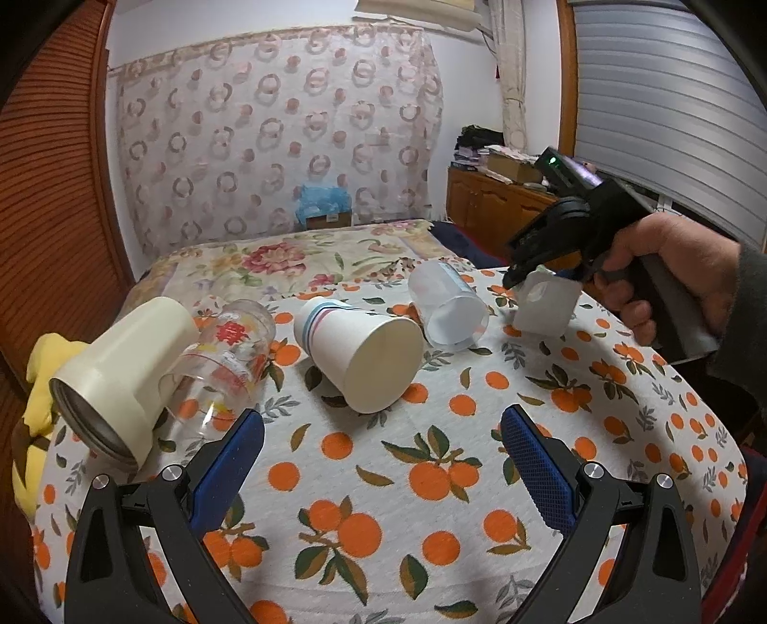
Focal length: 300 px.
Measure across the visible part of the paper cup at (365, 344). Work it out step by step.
Physical size ≈ 8.9 cm
Edge pixels: (330, 300), (404, 391)
Apparent size = √((404 − 330)² + (391 − 300)²) = 117 px
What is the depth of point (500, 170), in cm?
158.3
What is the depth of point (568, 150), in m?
1.39
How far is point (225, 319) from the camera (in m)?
0.20
